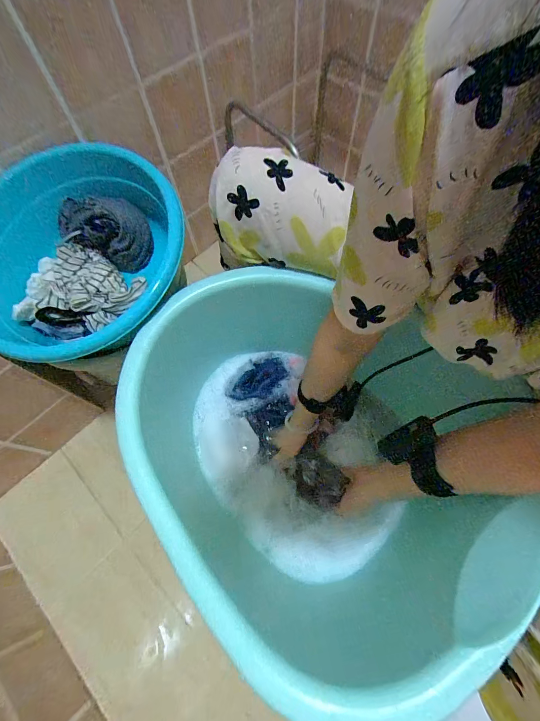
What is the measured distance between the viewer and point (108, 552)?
2.117ft

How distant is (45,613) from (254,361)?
652 mm

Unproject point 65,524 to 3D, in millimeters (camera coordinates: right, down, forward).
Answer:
(-448, 360, 656)

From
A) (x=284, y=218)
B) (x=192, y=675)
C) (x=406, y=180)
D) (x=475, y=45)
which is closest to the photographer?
(x=475, y=45)

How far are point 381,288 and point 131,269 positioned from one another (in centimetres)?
49.6

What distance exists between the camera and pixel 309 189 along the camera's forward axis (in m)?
0.407

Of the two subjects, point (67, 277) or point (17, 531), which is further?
point (17, 531)

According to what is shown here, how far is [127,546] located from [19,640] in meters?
0.203

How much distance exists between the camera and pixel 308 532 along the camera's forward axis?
0.527 meters

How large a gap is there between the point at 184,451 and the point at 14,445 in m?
0.368

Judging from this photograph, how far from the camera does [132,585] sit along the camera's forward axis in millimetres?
629

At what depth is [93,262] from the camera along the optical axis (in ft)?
1.859

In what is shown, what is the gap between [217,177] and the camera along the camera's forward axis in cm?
40.1

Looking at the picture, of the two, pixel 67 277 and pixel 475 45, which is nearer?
pixel 475 45

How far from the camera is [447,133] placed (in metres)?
0.172

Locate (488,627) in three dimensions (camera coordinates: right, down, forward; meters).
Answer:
(0.197, 0.241, 0.267)

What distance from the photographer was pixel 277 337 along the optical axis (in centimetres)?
61.4

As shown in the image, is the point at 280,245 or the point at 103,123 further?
the point at 103,123

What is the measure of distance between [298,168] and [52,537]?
0.844 m

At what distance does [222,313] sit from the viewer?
528 millimetres

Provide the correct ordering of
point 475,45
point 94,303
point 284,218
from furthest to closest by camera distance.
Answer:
point 94,303 > point 284,218 > point 475,45

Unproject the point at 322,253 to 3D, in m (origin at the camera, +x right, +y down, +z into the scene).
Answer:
(0.074, -0.151, 0.435)

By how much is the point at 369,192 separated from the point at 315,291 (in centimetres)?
27.1
